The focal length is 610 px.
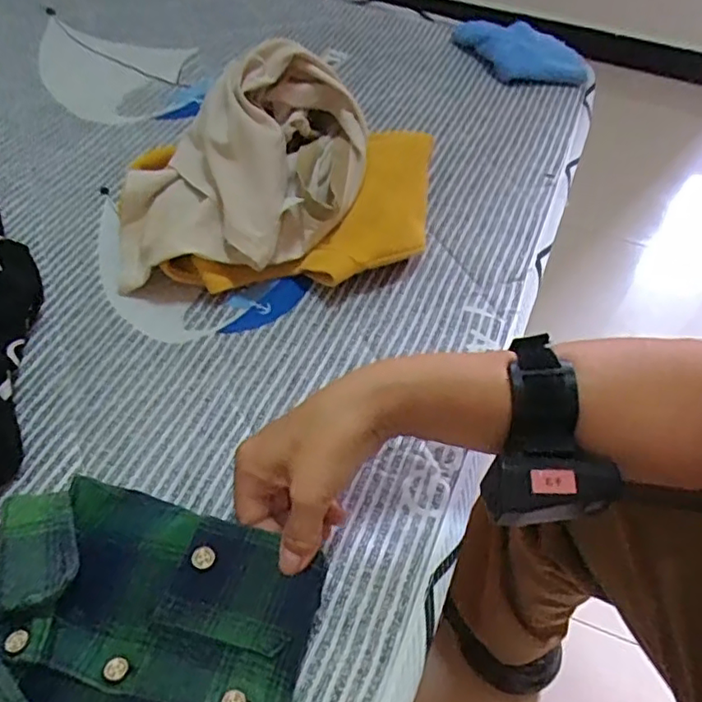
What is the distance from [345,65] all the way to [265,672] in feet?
2.275

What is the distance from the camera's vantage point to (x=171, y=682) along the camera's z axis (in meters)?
0.289

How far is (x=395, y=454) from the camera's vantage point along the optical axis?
40.9 centimetres

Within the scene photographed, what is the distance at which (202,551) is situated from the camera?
0.323 m

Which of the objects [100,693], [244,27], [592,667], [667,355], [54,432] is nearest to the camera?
[100,693]

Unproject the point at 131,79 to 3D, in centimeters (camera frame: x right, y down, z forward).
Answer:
(-25.6, -31.6, 71.0)

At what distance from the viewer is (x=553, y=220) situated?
22.99 inches

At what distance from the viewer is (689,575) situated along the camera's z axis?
385 mm

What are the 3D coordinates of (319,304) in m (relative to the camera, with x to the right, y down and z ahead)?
(-0.025, -0.037, 0.490)

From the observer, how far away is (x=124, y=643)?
0.300 meters

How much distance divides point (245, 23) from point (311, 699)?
2.687 ft

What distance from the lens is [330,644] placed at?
33.7 centimetres

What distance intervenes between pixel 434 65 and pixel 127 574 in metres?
0.690

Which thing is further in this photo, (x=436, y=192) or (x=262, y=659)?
(x=436, y=192)

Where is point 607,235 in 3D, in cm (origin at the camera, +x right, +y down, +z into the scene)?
(60.5, -27.3, 144.3)

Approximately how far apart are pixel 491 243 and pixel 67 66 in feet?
1.781

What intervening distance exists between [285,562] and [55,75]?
64.3 cm

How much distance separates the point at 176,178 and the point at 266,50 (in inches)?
4.82

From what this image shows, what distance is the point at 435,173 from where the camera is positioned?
605 millimetres

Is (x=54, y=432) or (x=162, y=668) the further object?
(x=54, y=432)

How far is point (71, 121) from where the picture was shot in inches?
25.74

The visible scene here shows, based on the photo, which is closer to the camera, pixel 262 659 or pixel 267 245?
pixel 262 659

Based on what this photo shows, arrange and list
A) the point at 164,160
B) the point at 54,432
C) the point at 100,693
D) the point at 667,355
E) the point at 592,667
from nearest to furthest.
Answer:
the point at 100,693 < the point at 667,355 < the point at 54,432 < the point at 164,160 < the point at 592,667
